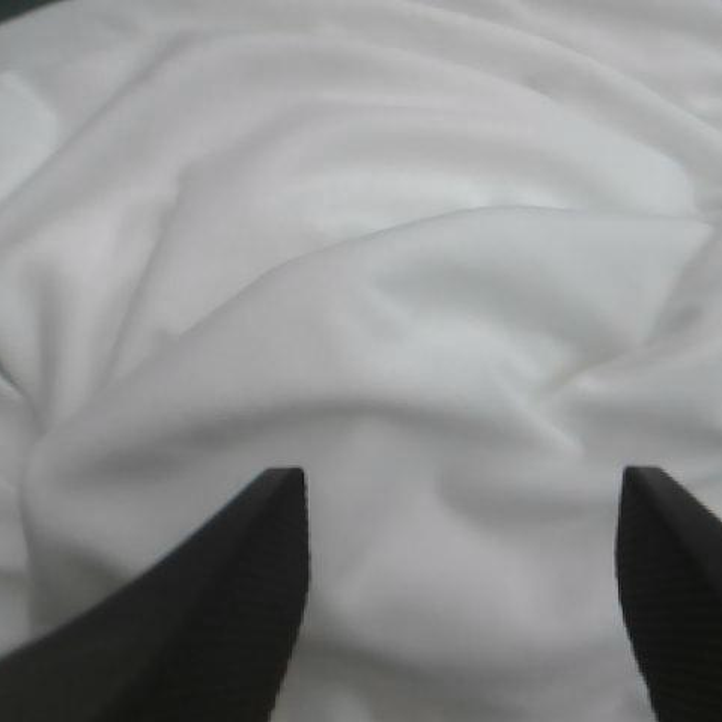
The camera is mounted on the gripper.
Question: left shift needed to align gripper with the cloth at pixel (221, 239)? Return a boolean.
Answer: true

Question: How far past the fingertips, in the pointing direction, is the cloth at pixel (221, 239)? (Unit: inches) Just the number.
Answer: 3.7

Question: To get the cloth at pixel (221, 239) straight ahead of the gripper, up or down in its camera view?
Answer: up

